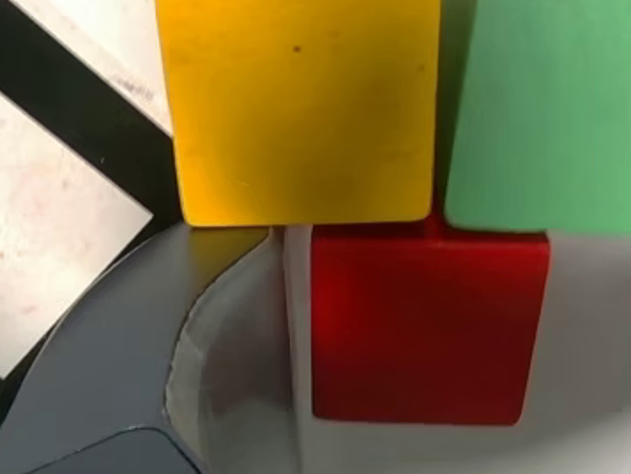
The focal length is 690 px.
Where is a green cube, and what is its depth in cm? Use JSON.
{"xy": [598, 59], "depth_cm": 9.3}
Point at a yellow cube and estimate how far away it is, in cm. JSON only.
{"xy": [301, 41], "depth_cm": 9.6}
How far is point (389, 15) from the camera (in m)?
0.093
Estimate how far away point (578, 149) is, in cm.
9.9
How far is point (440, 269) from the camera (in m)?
0.109
